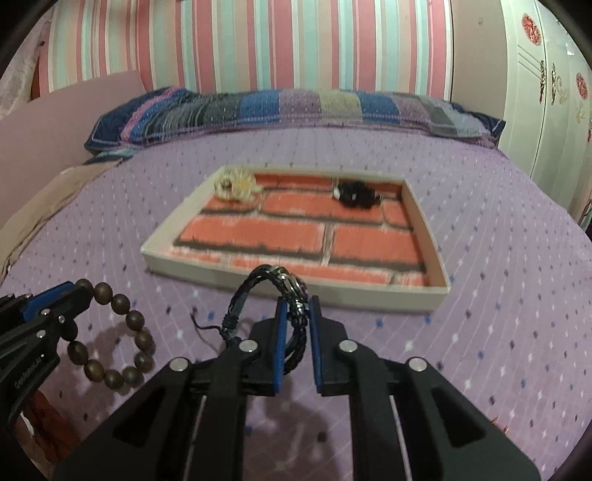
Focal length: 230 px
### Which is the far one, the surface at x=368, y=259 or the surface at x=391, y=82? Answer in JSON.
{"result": "surface at x=391, y=82"}

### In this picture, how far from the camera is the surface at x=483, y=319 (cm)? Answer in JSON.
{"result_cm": 17.7}

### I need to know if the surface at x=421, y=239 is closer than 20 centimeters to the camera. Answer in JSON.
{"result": false}

